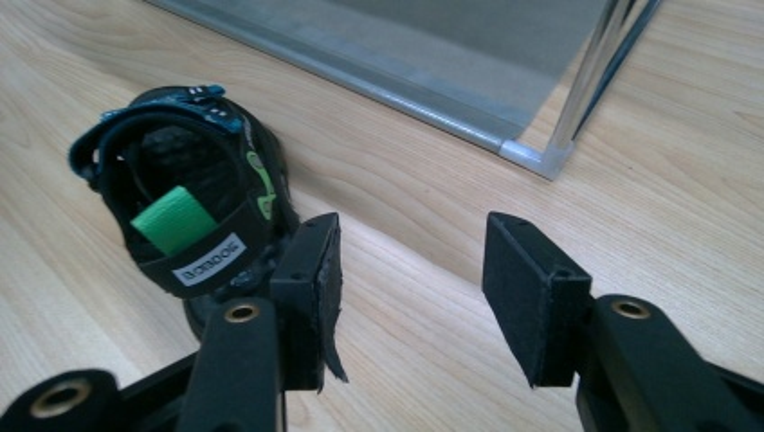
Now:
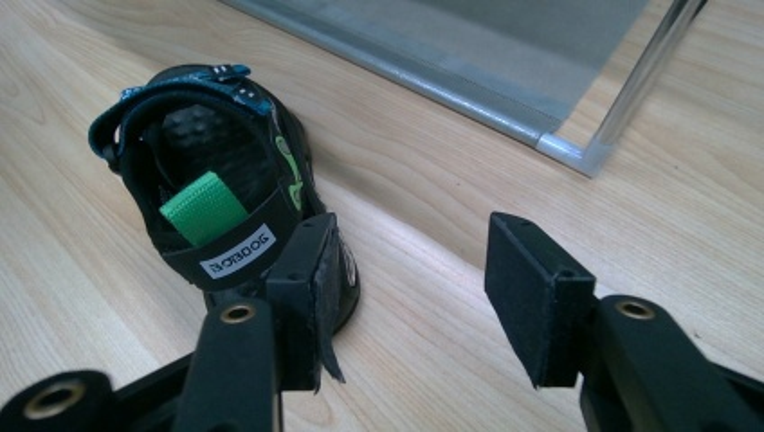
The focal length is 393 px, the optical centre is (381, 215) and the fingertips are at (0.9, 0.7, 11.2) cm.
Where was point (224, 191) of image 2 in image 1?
[193, 203]
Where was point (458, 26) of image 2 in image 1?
[426, 41]
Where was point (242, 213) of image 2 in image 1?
[211, 223]
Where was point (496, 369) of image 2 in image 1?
[464, 365]
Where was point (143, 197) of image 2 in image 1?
[121, 213]
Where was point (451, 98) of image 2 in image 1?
[419, 109]
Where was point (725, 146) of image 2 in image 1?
[674, 147]
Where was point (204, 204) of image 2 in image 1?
[174, 216]
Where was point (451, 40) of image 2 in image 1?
[419, 55]
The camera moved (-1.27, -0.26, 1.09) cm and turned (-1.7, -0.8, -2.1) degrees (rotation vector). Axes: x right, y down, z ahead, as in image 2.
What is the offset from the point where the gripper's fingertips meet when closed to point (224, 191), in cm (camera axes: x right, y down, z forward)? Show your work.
In image 1: (193, 203)
Lens distortion: small
With the camera's turn undone = (193, 203) rotated by (1.7, 0.8, 2.1) degrees = (200, 185)
Disparity in x = 200 − 224 = -24 px
Pixels from centre = 200 − 381 = -181 px
Depth = (focal length × move right − pixels from centre × move ahead) / disparity = (393 × (-1.27) − (-181) × 1.09) / (-24) = (-499.11 − (-197.29)) / (-24) = -301.82 / (-24) = 12.6 cm
Right of the camera = (x − centre x) × depth / focal length = (224 − 381) × 12.6 / 393 = -5.0 cm
Down from the camera = (y − centre y) × depth / focal length = (191 − 215) × 12.6 / 393 = -0.8 cm
Offset = (right, down, depth) − fingertips = (-5.0, -0.8, 12.6) − (0.9, 0.7, 11.2) = (-5.9, -1.5, 1.4) cm
If I closed now, would that point be between the fingertips? no
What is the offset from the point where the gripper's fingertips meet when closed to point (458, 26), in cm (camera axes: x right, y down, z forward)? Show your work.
In image 1: (426, 41)
Lens distortion: small
With the camera's turn undone = (426, 41) rotated by (1.7, 0.8, 2.1) degrees = (439, 28)
Disparity in x = 439 − 458 = -19 px
Pixels from centre = 439 − 381 = 58 px
Depth = (focal length × move right − pixels from centre × move ahead) / disparity = (393 × (-1.27) − 58 × 1.09) / (-19) = (-499.11 − 63.22) / (-19) = -562.33 / (-19) = 29.6 cm
Right of the camera ≈ 5.9 cm
Down from the camera ≈ -14.4 cm
Offset = (right, down, depth) − fingertips = (5.9, -14.4, 29.6) − (0.9, 0.7, 11.2) = (5.0, -15.1, 18.4) cm
If I closed now, would that point be between the fingertips? no
